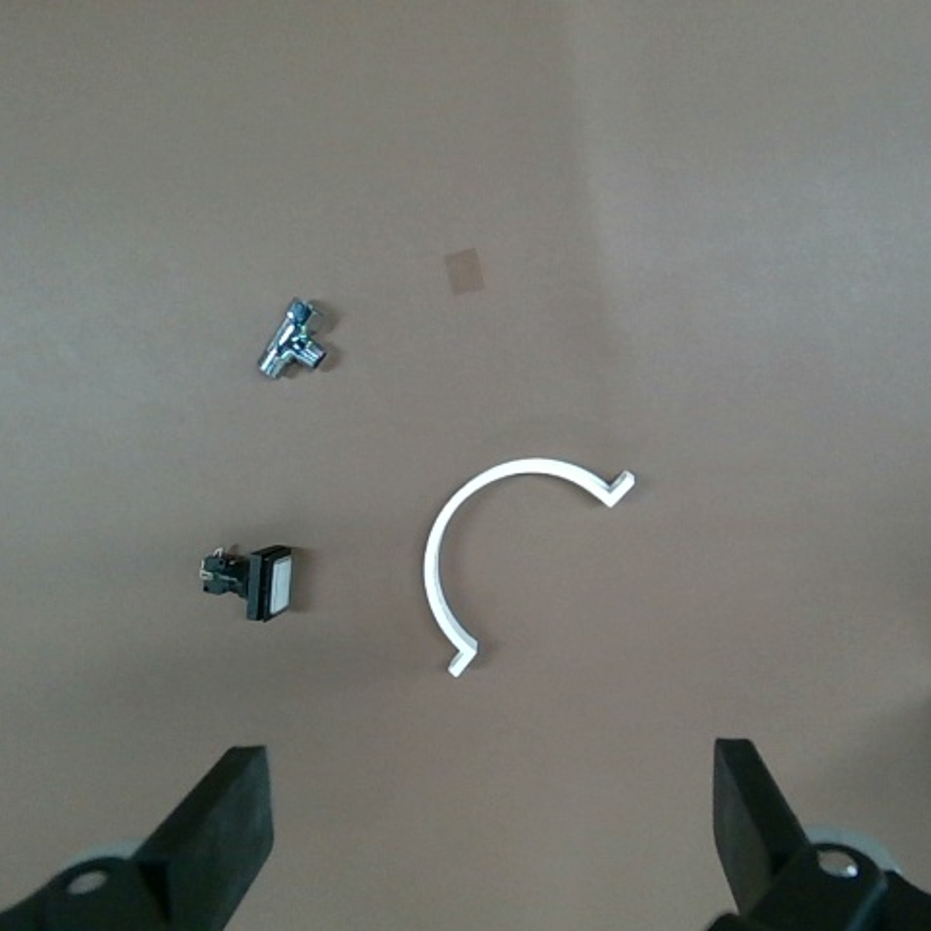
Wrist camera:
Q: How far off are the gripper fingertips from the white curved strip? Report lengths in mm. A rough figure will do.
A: 393
